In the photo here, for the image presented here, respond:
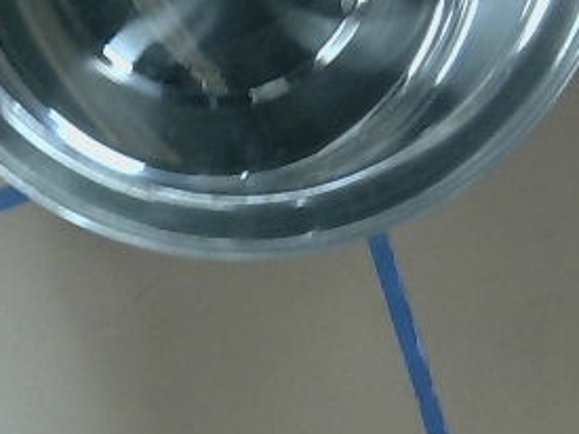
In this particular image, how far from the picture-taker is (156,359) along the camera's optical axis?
43.7 centimetres

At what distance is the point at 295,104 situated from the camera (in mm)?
397

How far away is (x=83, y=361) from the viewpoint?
0.431 m

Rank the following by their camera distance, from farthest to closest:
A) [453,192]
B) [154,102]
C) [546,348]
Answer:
1. [546,348]
2. [154,102]
3. [453,192]

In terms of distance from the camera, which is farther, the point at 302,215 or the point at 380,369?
the point at 380,369

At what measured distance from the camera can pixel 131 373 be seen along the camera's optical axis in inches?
17.12

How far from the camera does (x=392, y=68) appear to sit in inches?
15.64

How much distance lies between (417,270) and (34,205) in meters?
0.176

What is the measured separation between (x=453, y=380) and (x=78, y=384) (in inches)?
6.84

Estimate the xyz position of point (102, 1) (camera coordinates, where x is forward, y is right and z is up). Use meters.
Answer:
(0.388, -0.074, 0.085)

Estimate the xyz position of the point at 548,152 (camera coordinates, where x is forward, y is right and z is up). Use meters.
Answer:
(0.465, 0.115, 0.028)

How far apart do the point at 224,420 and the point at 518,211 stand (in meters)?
0.165

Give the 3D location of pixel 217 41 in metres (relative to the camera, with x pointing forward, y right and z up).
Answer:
(0.396, -0.029, 0.070)

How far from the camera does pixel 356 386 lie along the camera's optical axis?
17.90 inches

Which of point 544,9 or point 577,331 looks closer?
point 544,9

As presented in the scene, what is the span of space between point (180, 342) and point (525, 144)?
180 millimetres

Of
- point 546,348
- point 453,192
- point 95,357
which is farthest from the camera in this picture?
point 546,348

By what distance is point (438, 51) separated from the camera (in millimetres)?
389

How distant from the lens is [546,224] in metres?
0.467

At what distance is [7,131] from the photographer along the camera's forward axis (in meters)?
0.296

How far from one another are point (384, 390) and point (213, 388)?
0.079 m

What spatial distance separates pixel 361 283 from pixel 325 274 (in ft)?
0.056
